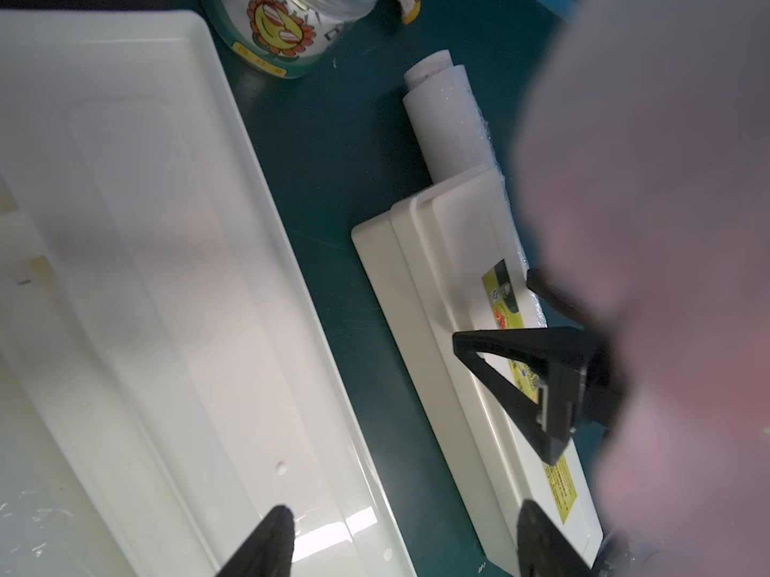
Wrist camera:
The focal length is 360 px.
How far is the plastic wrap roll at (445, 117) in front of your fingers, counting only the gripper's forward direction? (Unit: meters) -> 0.238 m or so.
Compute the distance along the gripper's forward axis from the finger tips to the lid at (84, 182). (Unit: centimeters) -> Approximately 8.9 cm.
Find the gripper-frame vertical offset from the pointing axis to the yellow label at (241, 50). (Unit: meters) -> It's 0.116 m up in the gripper's frame.
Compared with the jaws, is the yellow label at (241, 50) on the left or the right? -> Hmm, left.
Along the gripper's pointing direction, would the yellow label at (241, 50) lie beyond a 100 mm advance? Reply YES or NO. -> YES
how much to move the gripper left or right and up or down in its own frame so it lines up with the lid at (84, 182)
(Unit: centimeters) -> The gripper should go 13.1 cm left and 6.3 cm up.
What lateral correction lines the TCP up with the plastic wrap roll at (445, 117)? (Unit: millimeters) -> Looks like 30 mm right.
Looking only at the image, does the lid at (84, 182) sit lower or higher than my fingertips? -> The lid at (84, 182) is higher in the image.
